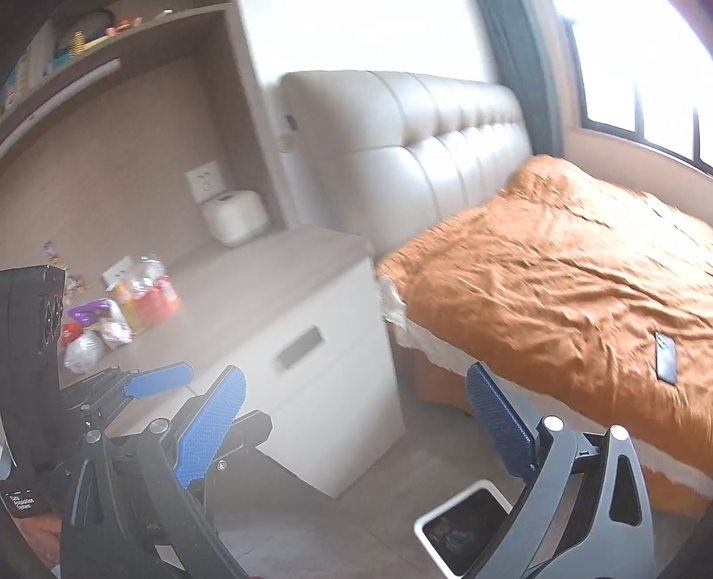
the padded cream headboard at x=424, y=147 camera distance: 76.5 cm
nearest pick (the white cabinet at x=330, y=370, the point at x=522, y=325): The white cabinet at x=330, y=370
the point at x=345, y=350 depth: 45.9 cm
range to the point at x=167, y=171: 47.9 cm
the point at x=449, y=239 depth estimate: 80.4 cm
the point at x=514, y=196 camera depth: 106.6 cm
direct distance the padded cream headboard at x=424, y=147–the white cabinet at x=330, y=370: 72.2 cm
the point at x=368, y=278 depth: 44.0 cm
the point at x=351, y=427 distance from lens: 56.7 cm
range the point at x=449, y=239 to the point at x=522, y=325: 37.1 cm
